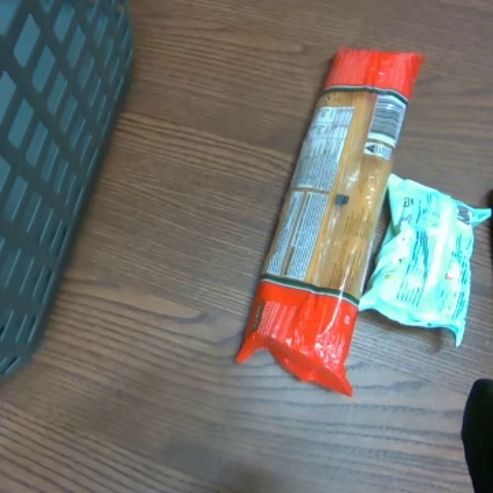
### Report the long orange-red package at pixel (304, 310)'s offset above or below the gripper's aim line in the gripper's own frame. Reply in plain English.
Move 11.4 cm down.

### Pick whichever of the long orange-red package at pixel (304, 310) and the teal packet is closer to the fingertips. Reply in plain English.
The long orange-red package sits closer.

